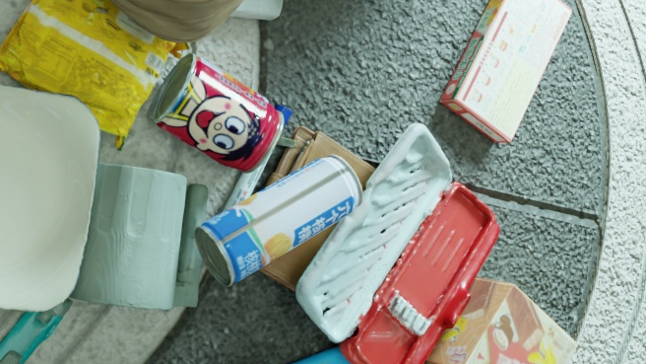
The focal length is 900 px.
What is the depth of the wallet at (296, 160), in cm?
78.5
